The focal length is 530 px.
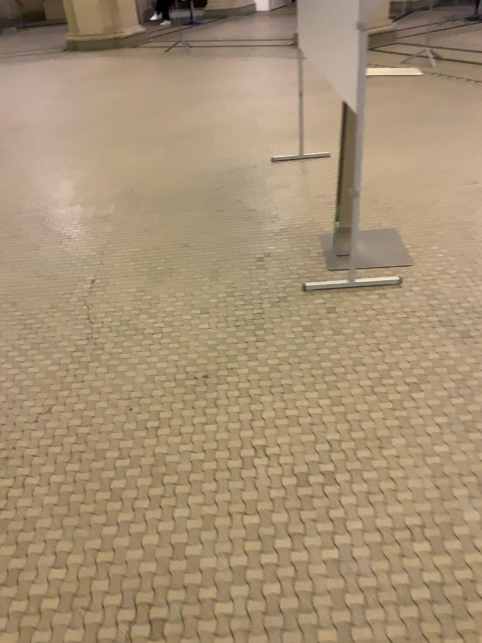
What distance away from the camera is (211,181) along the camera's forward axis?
145 inches

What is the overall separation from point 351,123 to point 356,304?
812 mm

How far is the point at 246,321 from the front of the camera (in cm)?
226

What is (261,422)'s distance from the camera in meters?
1.77

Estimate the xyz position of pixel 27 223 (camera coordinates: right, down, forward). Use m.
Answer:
(-1.34, -0.57, 3.35)

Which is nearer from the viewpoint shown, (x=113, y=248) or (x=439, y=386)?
(x=439, y=386)

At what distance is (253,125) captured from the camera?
4.78 meters

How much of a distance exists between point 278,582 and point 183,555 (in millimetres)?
260

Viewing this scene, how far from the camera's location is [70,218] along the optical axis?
3.36 metres

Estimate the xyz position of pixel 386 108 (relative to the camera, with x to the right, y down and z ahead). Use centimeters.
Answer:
(135, -190, 489)

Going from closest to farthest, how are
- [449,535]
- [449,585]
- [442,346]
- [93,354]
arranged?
[449,585], [449,535], [442,346], [93,354]

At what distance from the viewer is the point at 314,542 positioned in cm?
140

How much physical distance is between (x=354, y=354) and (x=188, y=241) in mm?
1295

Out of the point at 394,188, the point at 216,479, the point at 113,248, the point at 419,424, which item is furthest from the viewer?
the point at 394,188

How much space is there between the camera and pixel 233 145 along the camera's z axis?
170 inches

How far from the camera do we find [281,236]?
114 inches

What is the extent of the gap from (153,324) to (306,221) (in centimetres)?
120

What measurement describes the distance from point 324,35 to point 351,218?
836mm

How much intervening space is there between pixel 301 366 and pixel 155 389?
546 mm

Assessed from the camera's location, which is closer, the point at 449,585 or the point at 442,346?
the point at 449,585

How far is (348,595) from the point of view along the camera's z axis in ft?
4.20

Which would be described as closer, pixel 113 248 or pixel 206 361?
pixel 206 361

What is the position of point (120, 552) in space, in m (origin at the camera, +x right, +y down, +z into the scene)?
(-0.32, 0.64, 1.42)
